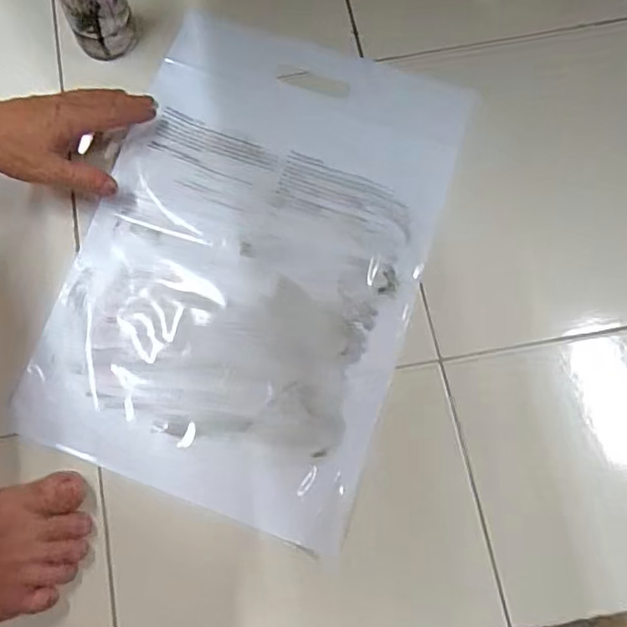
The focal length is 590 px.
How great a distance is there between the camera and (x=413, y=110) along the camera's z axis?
60.0 centimetres

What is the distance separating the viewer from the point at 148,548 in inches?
19.16

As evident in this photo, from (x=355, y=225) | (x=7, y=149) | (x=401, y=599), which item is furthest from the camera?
(x=355, y=225)

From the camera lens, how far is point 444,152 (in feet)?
1.953

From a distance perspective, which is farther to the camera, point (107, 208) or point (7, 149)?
point (107, 208)

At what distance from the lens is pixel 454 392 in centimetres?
53.2

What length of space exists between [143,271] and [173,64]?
21.7cm

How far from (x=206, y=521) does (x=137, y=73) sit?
1.404ft

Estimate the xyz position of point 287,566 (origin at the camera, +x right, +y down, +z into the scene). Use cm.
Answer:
(-2.3, 19.9, 48.8)

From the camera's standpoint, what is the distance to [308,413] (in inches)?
20.41

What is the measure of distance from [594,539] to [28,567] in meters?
0.450

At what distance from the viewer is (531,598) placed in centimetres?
50.5

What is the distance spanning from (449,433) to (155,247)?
305 millimetres

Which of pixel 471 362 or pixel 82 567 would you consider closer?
pixel 82 567

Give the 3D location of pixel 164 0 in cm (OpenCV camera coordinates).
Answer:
(-17.4, -36.5, 65.0)

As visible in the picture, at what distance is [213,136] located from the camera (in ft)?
1.860

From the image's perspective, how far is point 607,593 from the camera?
1.683 ft

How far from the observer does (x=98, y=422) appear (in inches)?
19.54

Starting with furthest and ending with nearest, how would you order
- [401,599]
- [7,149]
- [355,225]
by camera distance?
[355,225], [401,599], [7,149]

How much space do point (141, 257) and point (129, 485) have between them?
0.200 meters

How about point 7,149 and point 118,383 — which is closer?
point 7,149

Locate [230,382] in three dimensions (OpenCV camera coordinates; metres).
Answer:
(-0.075, 0.060, 0.520)

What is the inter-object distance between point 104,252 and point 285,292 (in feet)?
0.565
